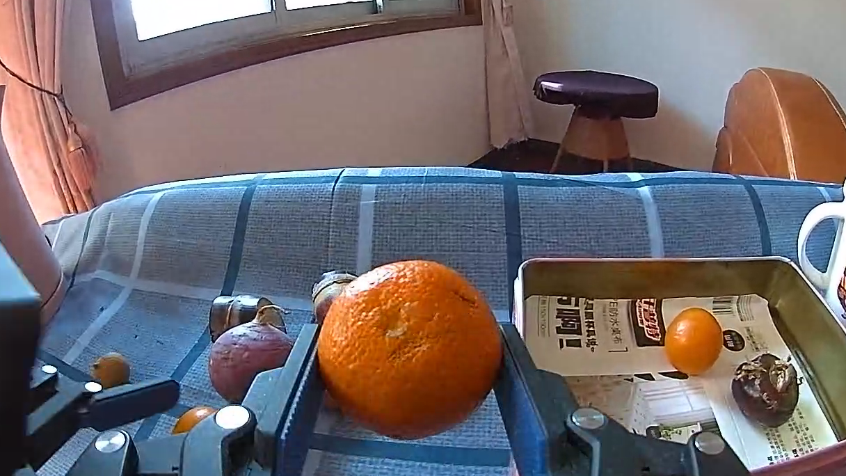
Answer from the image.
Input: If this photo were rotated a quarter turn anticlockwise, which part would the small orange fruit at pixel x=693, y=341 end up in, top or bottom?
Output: top
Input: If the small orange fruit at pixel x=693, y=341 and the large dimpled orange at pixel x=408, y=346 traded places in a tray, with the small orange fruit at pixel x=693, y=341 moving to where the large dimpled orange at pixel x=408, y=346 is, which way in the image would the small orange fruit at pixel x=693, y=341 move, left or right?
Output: left
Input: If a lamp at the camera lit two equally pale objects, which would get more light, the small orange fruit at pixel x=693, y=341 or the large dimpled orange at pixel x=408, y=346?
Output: the large dimpled orange
